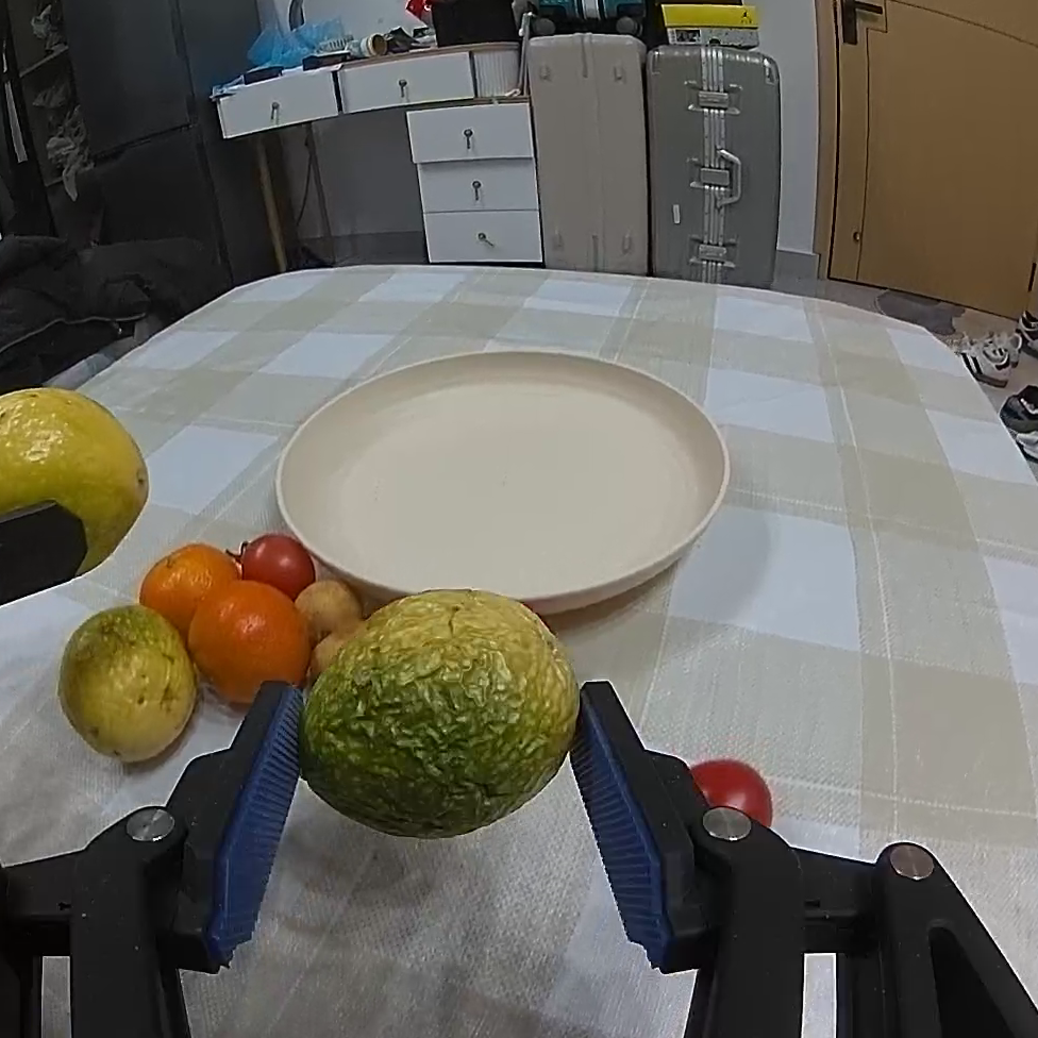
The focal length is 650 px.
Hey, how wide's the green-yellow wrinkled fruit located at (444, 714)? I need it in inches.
About 1.6 inches
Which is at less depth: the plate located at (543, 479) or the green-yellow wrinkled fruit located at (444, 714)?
The green-yellow wrinkled fruit
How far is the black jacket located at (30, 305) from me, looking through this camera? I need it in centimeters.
About 70.2 centimeters
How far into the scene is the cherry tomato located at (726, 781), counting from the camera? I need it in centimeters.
About 14.5 centimeters
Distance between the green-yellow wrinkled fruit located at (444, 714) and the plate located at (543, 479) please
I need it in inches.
About 8.2 inches
